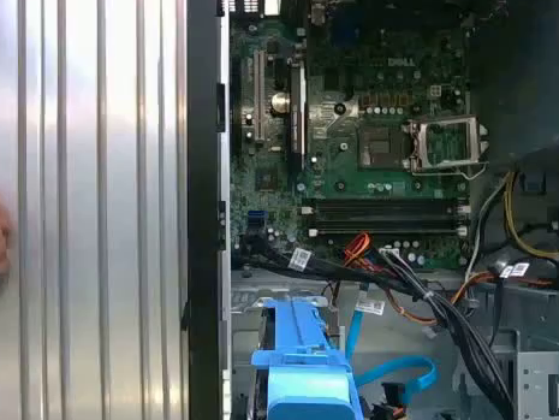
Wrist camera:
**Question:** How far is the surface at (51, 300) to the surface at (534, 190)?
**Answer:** 49.4 cm or so.

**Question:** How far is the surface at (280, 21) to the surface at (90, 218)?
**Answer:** 26.9 cm or so.

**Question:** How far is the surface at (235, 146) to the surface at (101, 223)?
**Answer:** 15.4 cm or so.

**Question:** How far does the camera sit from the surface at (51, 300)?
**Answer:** Around 46.1 cm.

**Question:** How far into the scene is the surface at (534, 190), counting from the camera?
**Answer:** Depth: 48.4 cm.

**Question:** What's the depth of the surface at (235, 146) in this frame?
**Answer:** Approximately 46.1 cm.

